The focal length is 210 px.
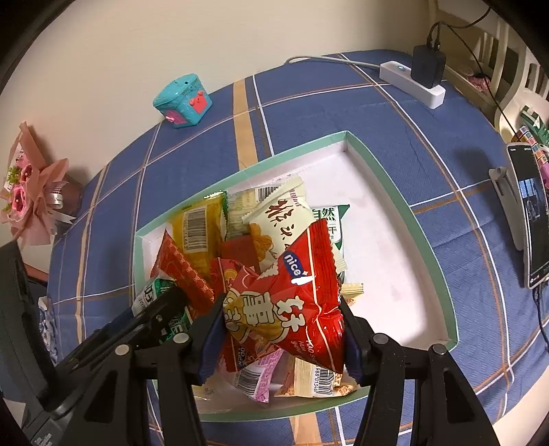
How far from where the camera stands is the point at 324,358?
0.080 metres

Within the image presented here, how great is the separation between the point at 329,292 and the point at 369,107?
0.279 metres

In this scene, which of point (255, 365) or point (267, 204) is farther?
point (267, 204)

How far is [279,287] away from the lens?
0.085 meters

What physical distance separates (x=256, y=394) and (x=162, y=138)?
44.9cm

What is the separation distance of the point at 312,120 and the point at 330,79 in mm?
125

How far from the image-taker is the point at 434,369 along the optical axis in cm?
4.9

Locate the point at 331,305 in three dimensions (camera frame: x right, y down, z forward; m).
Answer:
(0.022, 0.026, 0.083)

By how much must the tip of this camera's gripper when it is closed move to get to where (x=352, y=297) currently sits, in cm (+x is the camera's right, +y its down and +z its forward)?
(5.6, 0.7, 2.4)

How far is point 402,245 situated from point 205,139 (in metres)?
0.307

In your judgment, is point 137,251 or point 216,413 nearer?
point 216,413

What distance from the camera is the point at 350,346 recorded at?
75mm

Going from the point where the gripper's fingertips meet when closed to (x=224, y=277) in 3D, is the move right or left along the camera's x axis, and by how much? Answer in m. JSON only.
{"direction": "left", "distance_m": 0.034}

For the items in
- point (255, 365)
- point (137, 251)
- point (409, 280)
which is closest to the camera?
point (255, 365)

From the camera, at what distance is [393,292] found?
160 mm

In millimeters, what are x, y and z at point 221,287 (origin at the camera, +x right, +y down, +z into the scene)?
(-35, 28, 125)

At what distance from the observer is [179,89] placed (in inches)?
10.12

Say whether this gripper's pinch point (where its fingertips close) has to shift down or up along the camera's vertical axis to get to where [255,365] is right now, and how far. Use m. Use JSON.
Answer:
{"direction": "down", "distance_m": 0.051}

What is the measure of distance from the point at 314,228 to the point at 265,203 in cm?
9.5

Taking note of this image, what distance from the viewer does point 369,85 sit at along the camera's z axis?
0.820ft

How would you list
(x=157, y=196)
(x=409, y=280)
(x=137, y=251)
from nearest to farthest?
(x=409, y=280) → (x=137, y=251) → (x=157, y=196)

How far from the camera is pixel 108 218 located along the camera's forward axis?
1.050ft

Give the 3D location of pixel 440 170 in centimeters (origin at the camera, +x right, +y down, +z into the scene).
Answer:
(18.8, -8.2, 18.1)

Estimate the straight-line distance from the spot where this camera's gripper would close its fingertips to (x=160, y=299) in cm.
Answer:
8.7

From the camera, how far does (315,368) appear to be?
124 mm

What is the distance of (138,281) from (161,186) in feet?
0.513

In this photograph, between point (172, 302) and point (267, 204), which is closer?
point (172, 302)
